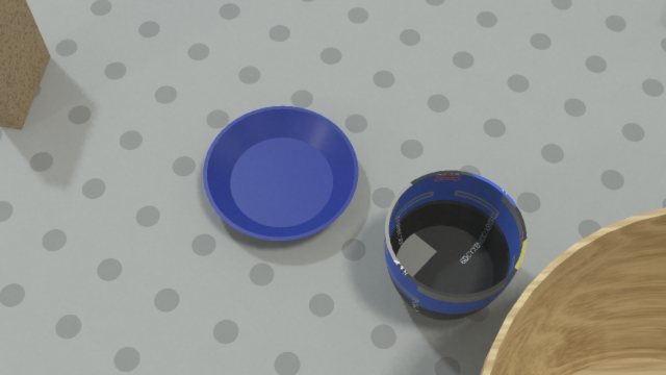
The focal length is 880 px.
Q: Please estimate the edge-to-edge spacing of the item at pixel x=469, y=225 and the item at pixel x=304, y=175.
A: 26 mm.
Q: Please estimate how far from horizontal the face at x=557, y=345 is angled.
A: 68 degrees.
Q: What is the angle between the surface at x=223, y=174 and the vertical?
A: 45 degrees.
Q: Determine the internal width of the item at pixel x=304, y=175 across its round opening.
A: 68 mm.
